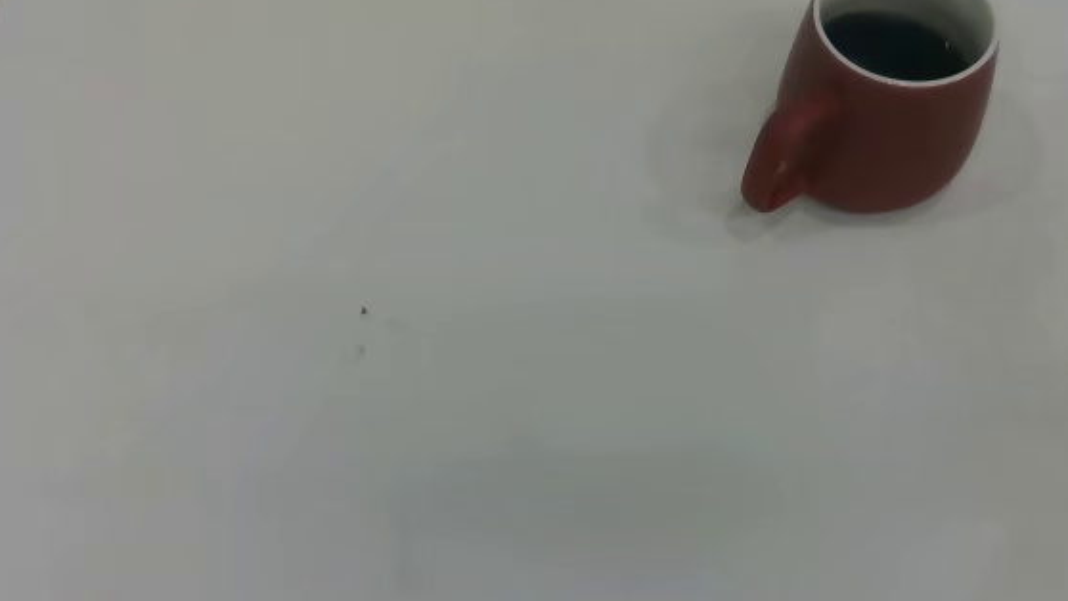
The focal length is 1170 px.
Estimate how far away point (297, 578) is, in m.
0.50
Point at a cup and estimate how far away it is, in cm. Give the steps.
Position in the image: (890, 100)
Opposite edges: (778, 94), (988, 94)
Size in pixels = 988 - 778 = 210 px
True size ≈ 9.1 cm
Depth = focal length * true size / size in pixels = 1170 * 9.1 / 210 = 50.7 cm
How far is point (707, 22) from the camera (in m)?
0.63
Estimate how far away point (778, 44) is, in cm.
62.6
